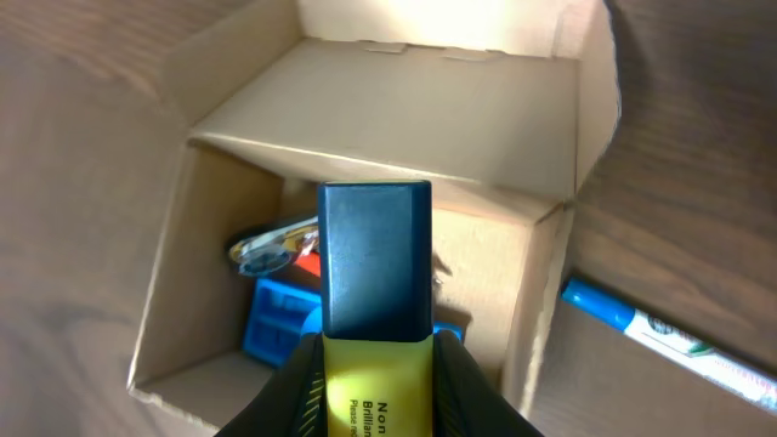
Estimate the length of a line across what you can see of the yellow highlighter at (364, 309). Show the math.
Real size ≈ 2.3 cm
Edges: (322, 310), (432, 308)
Size in the image = sqrt((432 - 322)^2 + (310 - 308)^2) = 110 px
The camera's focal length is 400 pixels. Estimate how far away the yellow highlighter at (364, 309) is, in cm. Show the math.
Distance from the camera = focal length * real size / size in the image = 400 * 2.3 / 110 = 8.4 cm
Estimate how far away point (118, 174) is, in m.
0.35
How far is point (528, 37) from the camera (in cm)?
24.7
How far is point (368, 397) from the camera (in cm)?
8.2
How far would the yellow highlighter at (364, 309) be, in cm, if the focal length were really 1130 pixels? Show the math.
Distance from the camera = focal length * real size / size in the image = 1130 * 2.3 / 110 = 23.6 cm
